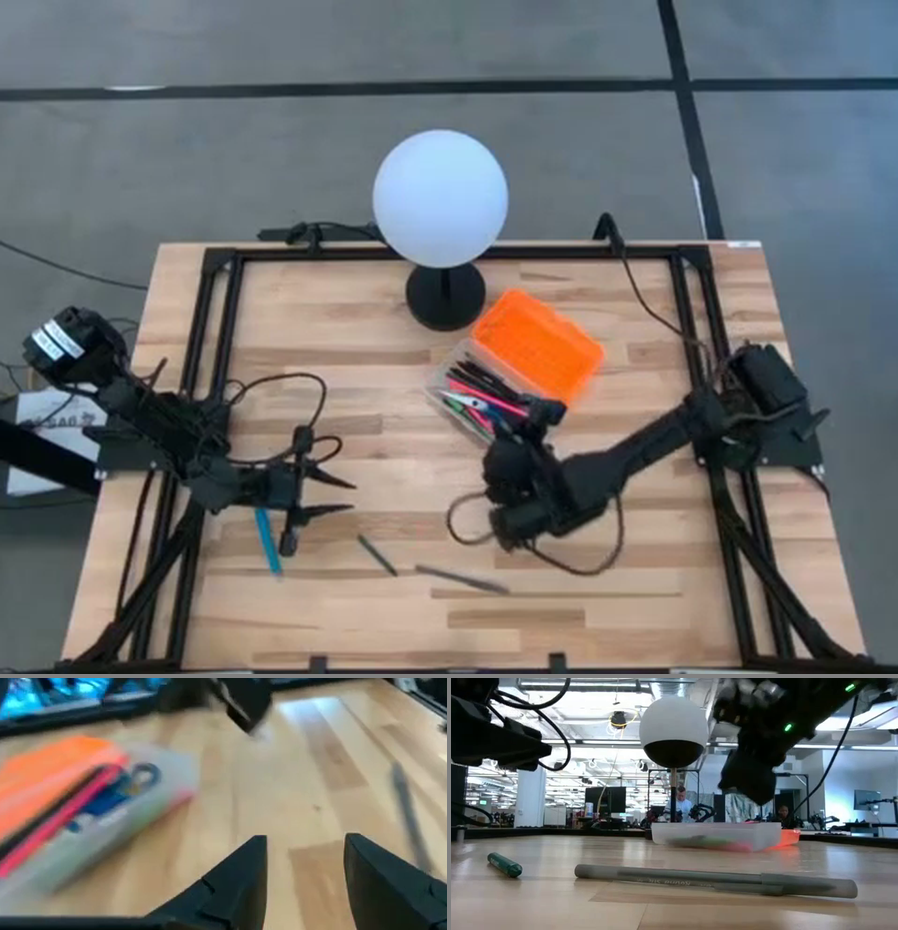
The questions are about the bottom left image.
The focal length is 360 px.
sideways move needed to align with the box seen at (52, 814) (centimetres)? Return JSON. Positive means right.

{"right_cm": -21.5}

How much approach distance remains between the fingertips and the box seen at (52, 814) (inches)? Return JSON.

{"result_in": 7.9}

